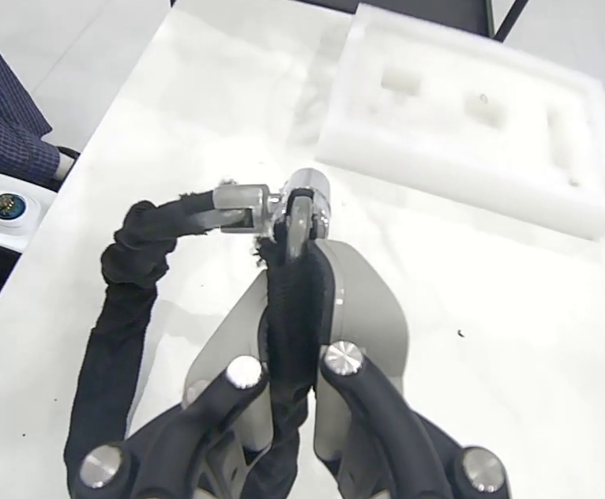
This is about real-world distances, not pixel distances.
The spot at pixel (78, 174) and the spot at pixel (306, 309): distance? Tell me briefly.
Somewhere around 31.6 cm.
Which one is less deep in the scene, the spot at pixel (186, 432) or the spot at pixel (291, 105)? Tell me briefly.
Pretty sure it's the spot at pixel (186, 432).
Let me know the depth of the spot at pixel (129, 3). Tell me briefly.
The camera is 151.8 cm from the spot at pixel (129, 3).
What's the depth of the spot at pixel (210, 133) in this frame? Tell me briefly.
About 37.1 cm.
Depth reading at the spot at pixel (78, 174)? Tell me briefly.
Roughly 33.3 cm.
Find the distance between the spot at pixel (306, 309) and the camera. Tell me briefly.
Estimated at 10.2 cm.
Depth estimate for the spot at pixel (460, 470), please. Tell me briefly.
6.7 cm, roughly.
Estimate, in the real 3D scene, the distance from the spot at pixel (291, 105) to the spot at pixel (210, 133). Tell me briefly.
The distance is about 9.2 cm.
